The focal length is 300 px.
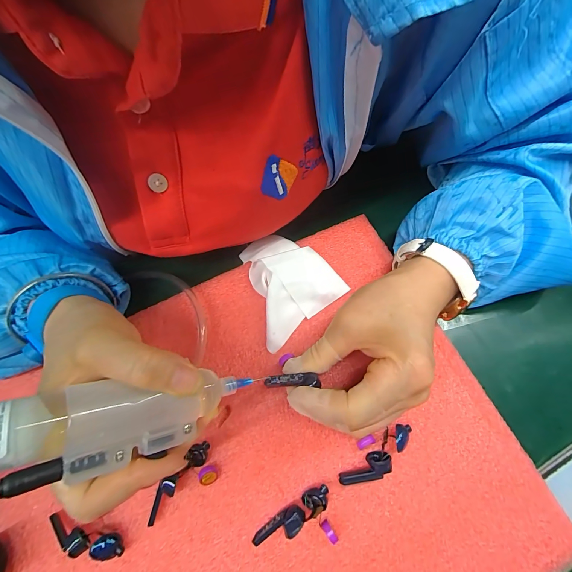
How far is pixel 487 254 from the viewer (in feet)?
0.646

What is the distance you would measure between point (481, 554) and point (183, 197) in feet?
0.950

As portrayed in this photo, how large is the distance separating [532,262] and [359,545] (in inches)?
8.49

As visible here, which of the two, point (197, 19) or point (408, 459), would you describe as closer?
point (197, 19)

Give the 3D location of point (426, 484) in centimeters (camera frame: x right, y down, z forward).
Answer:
(9.1, 12.8, 19.0)

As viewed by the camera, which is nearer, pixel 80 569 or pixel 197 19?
pixel 197 19

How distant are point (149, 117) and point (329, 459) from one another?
0.244 meters

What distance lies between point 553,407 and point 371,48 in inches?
10.26

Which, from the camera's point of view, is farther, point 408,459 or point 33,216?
point 33,216

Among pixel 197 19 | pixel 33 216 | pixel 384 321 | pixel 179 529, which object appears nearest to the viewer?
pixel 197 19

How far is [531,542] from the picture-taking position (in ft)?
0.574

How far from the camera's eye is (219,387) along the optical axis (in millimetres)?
165

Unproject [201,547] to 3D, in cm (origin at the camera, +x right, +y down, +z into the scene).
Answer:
(-5.3, 16.4, 18.6)

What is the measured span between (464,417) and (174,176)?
0.843 feet

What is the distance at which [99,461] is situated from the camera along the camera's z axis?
13.0 cm

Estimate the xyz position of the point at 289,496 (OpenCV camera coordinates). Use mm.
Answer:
(2, 138, 194)

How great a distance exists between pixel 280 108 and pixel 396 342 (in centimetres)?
14.0

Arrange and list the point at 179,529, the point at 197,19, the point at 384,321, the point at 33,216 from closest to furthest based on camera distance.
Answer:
the point at 197,19 < the point at 384,321 < the point at 179,529 < the point at 33,216

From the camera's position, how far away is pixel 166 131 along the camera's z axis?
0.181m

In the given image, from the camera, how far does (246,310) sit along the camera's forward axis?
0.244 meters

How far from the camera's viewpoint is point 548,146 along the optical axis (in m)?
0.199

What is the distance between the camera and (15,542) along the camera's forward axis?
192mm

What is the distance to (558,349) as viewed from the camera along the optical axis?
224mm
